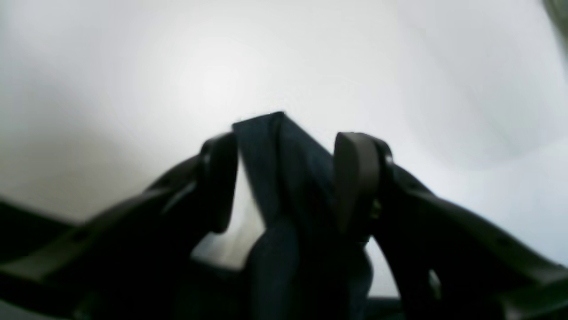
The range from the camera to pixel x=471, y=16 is twenty-eight centimetres.
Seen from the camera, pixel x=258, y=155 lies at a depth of fourteen centimetres.
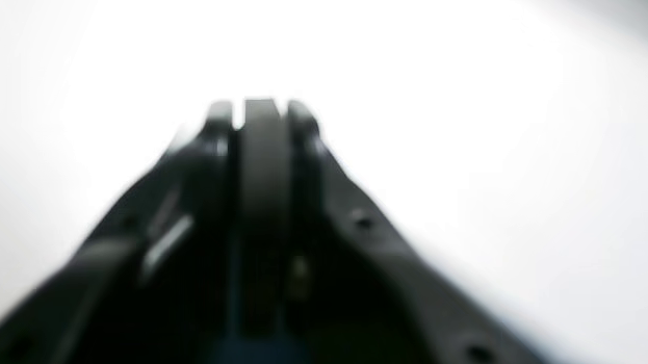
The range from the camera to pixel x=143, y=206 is nine centimetres.
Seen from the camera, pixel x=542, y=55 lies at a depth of fifty-three centimetres.
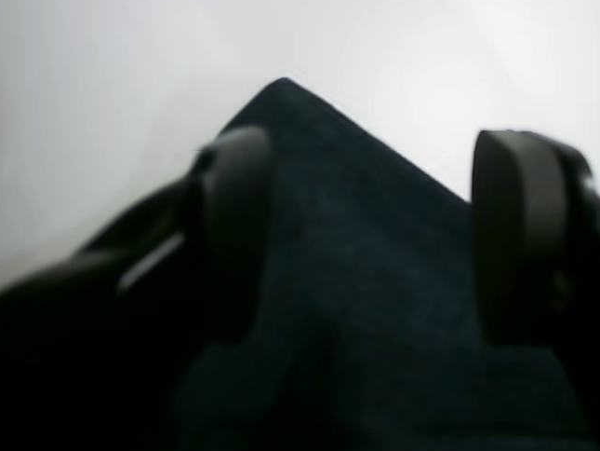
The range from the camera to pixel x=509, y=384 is eighteen centimetres.
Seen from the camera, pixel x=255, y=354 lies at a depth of eighteen centimetres.
